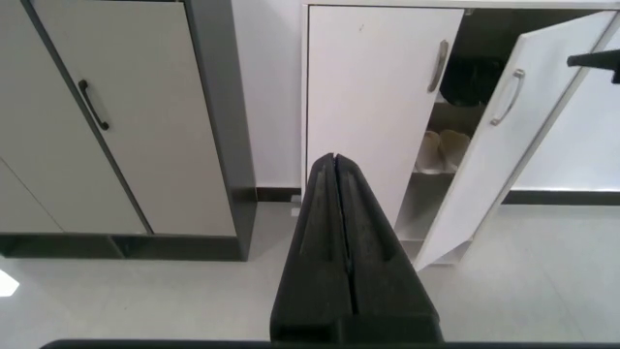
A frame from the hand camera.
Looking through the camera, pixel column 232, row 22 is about 75 centimetres away.
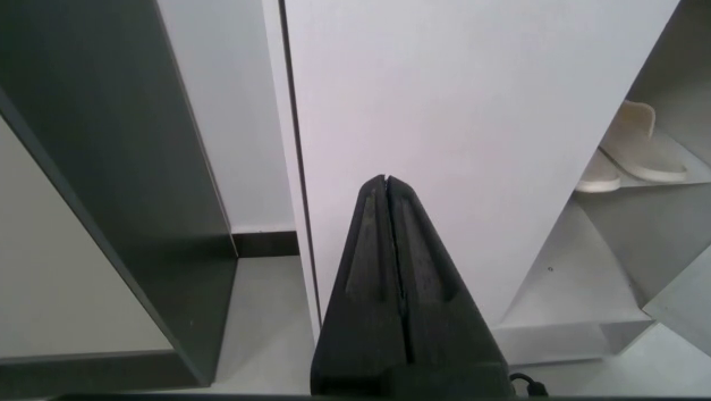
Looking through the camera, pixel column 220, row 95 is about 55 centimetres away.
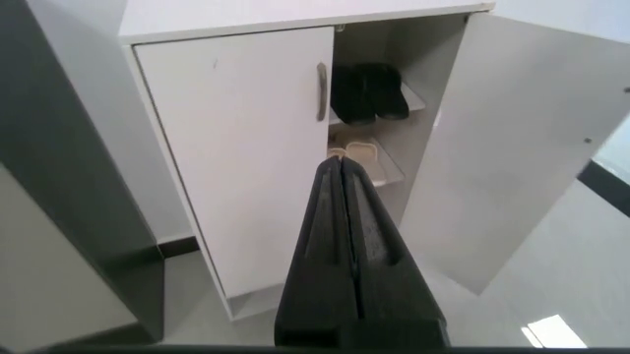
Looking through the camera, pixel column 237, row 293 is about 80 centimetres away.
